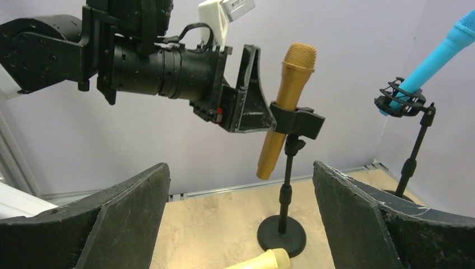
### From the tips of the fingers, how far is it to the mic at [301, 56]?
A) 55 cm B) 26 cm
B

